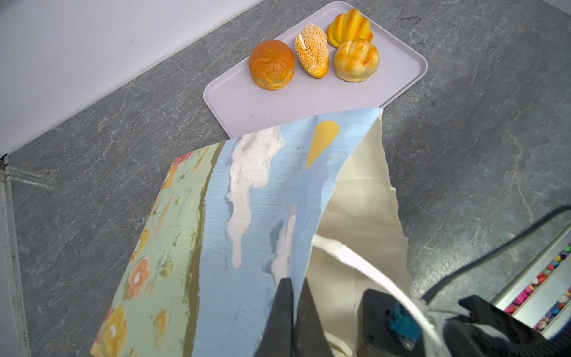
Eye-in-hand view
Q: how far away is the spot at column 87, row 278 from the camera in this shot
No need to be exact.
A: 33 centimetres.
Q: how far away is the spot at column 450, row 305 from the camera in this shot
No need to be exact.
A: 26 centimetres.
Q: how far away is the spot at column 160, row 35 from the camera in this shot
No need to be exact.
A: 47 centimetres.
